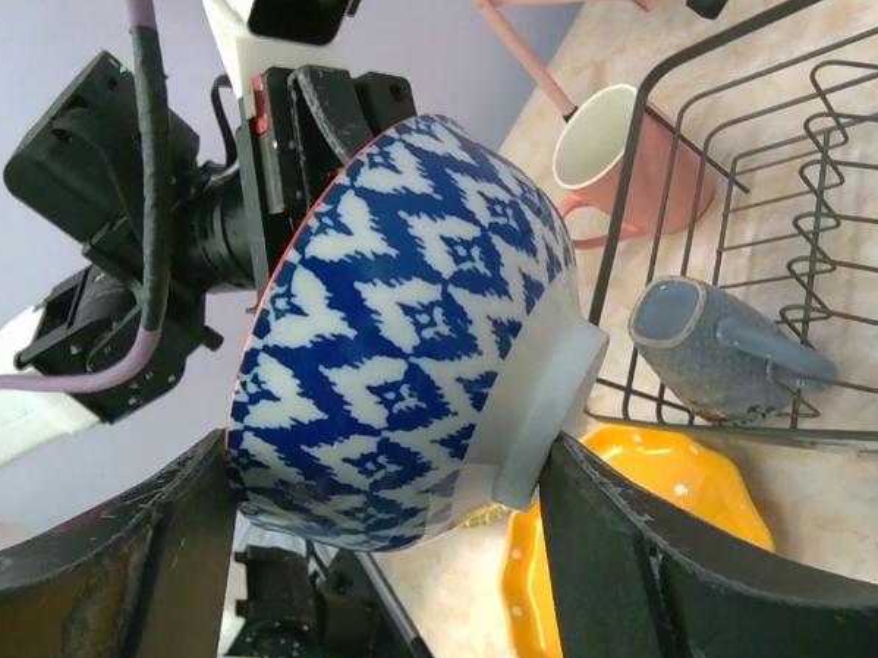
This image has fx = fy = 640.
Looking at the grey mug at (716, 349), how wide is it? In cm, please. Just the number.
6.7

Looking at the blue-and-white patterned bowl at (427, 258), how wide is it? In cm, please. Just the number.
4.5

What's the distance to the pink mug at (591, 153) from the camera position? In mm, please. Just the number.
481

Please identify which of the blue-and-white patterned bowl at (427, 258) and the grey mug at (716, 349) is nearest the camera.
blue-and-white patterned bowl

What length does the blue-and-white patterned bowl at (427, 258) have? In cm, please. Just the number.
9.1

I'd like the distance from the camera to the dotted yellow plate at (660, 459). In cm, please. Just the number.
42.1

